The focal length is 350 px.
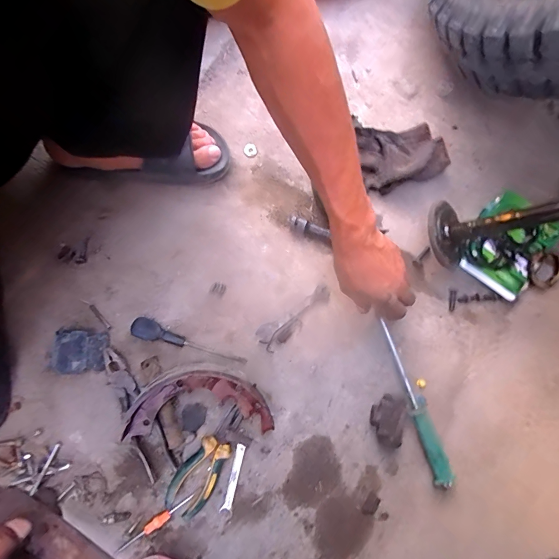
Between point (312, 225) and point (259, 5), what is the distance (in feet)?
1.023

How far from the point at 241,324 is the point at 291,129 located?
29.1 centimetres

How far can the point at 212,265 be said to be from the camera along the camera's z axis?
0.550 meters

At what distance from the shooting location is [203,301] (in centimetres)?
53.8

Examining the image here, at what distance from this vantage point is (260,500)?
0.496m

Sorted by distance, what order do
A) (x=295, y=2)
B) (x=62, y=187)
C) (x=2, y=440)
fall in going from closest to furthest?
1. (x=295, y=2)
2. (x=2, y=440)
3. (x=62, y=187)

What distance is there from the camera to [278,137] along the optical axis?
59.9cm

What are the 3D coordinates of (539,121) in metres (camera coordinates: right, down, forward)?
(0.447, -0.272, 0.605)

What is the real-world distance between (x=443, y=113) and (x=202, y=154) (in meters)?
0.414

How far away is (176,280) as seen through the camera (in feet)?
1.794

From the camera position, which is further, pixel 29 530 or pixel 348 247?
pixel 348 247

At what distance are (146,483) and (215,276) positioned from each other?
1.014ft

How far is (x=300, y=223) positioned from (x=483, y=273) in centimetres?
29.5

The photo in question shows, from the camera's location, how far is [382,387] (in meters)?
0.519

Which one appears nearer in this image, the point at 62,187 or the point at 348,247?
the point at 348,247

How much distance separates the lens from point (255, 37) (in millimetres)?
302

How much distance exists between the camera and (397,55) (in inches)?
24.66

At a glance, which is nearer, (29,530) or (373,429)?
(29,530)

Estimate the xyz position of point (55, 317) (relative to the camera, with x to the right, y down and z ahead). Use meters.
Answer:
(-0.341, 0.058, 0.534)

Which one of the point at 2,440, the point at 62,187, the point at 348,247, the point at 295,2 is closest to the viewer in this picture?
the point at 295,2

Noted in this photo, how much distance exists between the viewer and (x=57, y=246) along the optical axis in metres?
0.555

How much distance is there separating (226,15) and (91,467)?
0.576 metres

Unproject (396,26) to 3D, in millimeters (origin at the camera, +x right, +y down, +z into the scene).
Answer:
(214, -463, 642)
